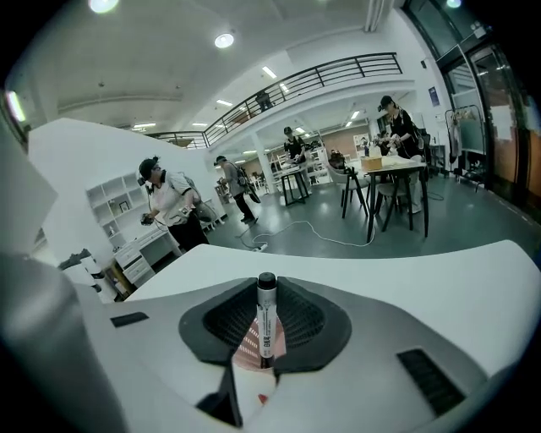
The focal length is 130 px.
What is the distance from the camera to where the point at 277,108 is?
10.989 ft

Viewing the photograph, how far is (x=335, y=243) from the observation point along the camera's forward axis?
135.3 centimetres

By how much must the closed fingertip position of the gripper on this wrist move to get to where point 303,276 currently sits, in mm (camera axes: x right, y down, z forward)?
(87, 92, 167)

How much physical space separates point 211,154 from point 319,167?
4329 millimetres

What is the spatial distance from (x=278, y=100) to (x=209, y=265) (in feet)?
17.882

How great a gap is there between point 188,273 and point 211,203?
331.5cm

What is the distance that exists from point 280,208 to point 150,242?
2.772 meters

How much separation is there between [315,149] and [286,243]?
3.550m

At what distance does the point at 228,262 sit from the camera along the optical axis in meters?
0.414

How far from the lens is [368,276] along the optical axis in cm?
20.8

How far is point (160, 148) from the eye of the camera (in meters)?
2.287

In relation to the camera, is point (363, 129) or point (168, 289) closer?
point (168, 289)

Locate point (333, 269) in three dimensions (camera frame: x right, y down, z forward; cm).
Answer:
(15.0, 12.7, 26.3)

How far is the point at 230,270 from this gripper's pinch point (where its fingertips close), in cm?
31.5

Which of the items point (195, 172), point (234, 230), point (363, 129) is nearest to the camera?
point (234, 230)

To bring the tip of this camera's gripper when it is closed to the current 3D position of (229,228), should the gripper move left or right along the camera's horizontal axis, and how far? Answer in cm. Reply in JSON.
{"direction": "left", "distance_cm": 89.0}

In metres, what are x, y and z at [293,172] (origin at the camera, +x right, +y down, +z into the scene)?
(0.543, -0.902, 2.635)

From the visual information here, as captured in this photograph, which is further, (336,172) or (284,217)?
(284,217)

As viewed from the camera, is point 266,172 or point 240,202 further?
point 266,172

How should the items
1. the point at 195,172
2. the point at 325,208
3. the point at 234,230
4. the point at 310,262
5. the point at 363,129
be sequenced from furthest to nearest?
the point at 363,129, the point at 195,172, the point at 234,230, the point at 325,208, the point at 310,262

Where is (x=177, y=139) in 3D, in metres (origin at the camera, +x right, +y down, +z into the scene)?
(-3.582, -2.923, 3.992)

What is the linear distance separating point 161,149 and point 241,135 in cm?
276.0

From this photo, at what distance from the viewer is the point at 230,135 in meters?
4.222

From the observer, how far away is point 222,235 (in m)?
2.642

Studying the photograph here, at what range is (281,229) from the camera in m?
2.108

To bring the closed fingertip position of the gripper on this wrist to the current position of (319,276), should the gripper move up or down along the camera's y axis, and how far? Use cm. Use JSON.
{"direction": "down", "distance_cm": 8.6}

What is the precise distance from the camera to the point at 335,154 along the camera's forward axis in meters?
3.643
